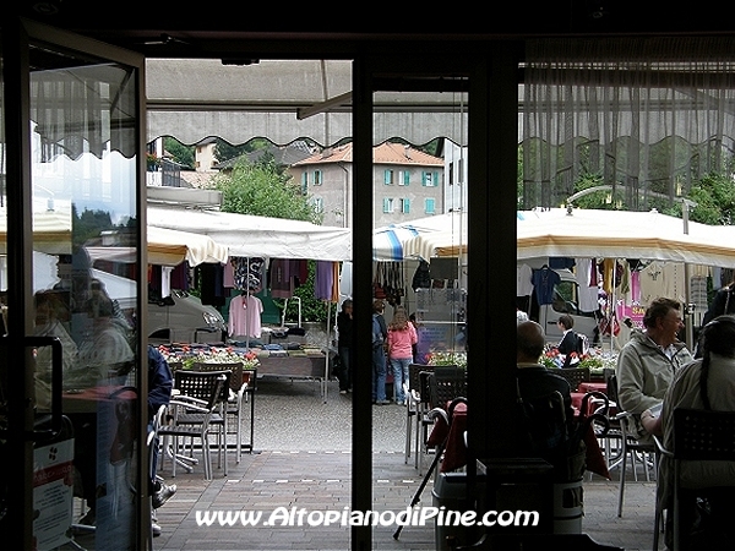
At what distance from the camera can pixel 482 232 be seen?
4465mm

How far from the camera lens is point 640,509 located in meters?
6.30

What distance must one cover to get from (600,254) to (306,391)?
7265 mm

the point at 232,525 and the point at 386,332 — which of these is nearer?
the point at 386,332

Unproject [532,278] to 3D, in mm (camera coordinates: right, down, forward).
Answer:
(1763, 33, 9766)

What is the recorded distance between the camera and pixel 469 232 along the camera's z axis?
176 inches

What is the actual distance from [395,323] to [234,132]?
2.68 m

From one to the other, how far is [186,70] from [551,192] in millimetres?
2666

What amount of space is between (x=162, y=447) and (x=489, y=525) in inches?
177

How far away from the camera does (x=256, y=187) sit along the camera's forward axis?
30844mm

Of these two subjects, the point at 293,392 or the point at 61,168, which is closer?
the point at 61,168

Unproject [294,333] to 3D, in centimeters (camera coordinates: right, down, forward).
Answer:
(-137, 109, 1716)

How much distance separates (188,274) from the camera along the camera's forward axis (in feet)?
40.6

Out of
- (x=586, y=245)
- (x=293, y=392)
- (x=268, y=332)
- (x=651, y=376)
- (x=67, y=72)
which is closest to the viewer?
(x=67, y=72)

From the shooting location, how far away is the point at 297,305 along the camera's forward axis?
22.6 meters

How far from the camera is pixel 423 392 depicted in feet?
15.8

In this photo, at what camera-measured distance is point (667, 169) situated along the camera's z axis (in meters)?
4.40

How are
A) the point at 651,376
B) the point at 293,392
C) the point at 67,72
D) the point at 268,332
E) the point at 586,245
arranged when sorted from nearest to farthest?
the point at 67,72 < the point at 651,376 < the point at 586,245 < the point at 293,392 < the point at 268,332

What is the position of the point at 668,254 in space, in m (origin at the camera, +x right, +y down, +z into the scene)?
(2.49, -0.18, 7.56)

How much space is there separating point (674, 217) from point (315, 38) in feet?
18.5

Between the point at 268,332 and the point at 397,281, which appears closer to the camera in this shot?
the point at 397,281

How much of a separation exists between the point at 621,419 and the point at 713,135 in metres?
2.53

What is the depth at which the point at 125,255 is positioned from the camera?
4.52 meters
